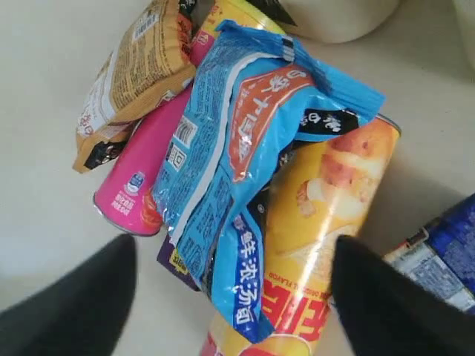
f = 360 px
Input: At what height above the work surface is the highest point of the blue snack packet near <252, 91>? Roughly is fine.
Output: approximately 13 cm
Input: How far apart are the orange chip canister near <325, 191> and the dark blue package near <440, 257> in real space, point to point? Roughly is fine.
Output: approximately 6 cm
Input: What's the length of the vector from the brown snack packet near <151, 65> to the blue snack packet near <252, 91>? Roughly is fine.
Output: approximately 14 cm
